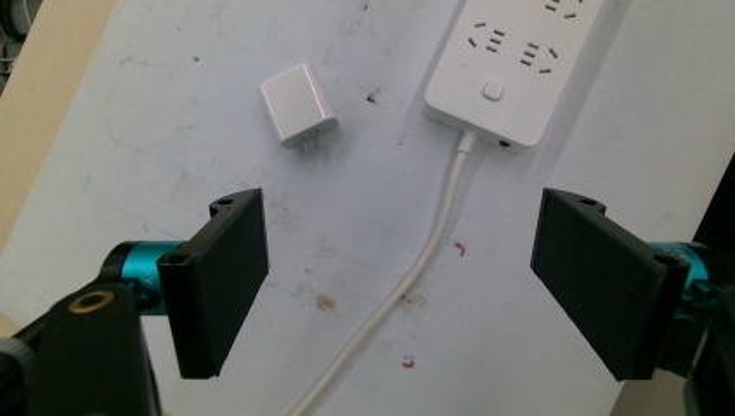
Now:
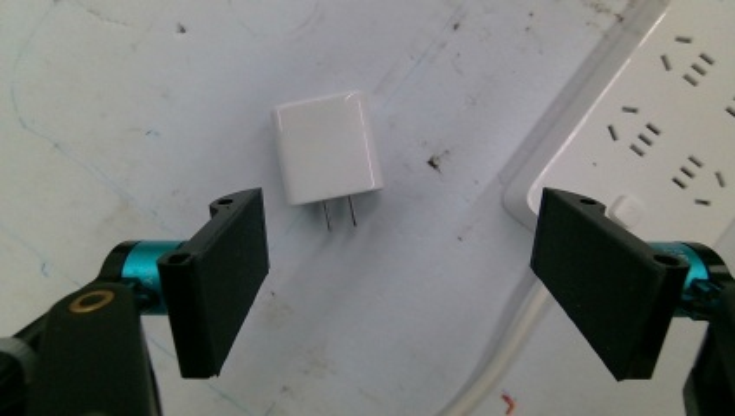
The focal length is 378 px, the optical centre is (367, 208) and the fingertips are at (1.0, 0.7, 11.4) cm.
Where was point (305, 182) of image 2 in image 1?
[286, 127]
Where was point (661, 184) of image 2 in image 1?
[513, 66]
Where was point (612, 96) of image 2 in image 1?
[466, 19]
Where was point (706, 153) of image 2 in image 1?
[539, 38]
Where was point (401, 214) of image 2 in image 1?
[357, 137]
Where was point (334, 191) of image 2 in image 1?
[304, 128]
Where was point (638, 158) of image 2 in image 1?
[493, 54]
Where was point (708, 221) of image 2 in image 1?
[552, 82]
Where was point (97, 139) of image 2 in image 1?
[160, 139]
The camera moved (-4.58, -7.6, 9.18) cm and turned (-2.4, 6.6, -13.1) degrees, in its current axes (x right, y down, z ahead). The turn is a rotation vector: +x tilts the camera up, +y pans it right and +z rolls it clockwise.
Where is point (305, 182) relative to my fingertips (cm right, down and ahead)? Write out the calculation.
Same point in image 1: (286, 127)
Lens distortion: small
Without the rotation = (286, 127) rotated by (2.4, -6.6, 13.1) degrees = (262, 86)
Disparity in y = 86 - 182 = -96 px
Pixels from centre = 86 - 208 = -122 px
Depth = (focal length * move down - pixels from centre * move ahead) / disparity = (378 * (-7.6) - (-122) * 9.18) / (-96) = (-2872.8 - (-1119.96)) / (-96) = -1752.84 / (-96) = 18.3 cm
Right of the camera = (x - centre x) * depth / focal length = (305 - 367) * 18.3 / 378 = -3.0 cm
Down from the camera = (y - centre y) * depth / focal length = (182 - 208) * 18.3 / 378 = -1.3 cm
Offset = (right, down, depth) - fingertips = (-3.0, -1.3, 18.3) - (1.0, 0.7, 11.4) = (-4.0, -2.0, 6.9) cm
Would the fingertips close on that exact spot? no
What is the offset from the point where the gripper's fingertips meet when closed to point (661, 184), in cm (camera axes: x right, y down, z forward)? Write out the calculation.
Same point in image 1: (513, 66)
Lens distortion: small
Without the rotation = (513, 66) rotated by (2.4, -6.6, 13.1) degrees = (496, 85)
Disparity in x = 496 - 661 = -165 px
Pixels from centre = 496 - 367 = 129 px
Depth = (focal length * move right - pixels from centre * move ahead) / disparity = (378 * (-4.58) - 129 * 9.18) / (-165) = (-1731.24 - 1184.22) / (-165) = -2915.46 / (-165) = 17.7 cm
Right of the camera = (x - centre x) * depth / focal length = (661 - 367) * 17.7 / 378 = 13.8 cm
Down from the camera = (y - centre y) * depth / focal length = (184 - 208) * 17.7 / 378 = -1.1 cm
Offset = (right, down, depth) - fingertips = (13.8, -1.1, 17.7) - (1.0, 0.7, 11.4) = (12.8, -1.8, 6.3) cm
Would the fingertips close on that exact spot? no
